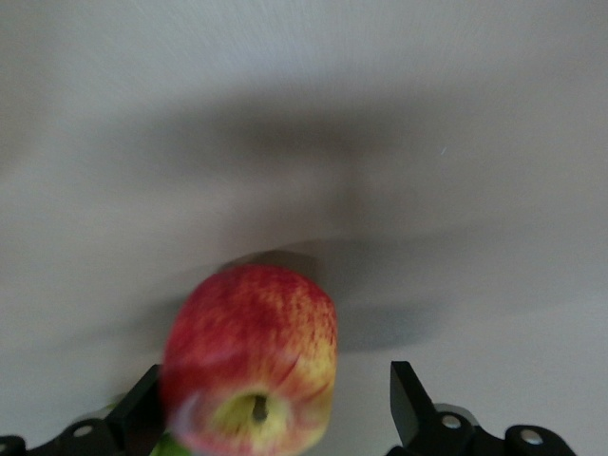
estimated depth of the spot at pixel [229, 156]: 5.9 inches
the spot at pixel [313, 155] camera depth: 5.9 inches
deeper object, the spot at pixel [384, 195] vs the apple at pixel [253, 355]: The spot at pixel [384, 195]
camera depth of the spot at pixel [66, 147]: 5.7 inches
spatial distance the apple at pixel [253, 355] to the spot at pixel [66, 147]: 4.4 inches
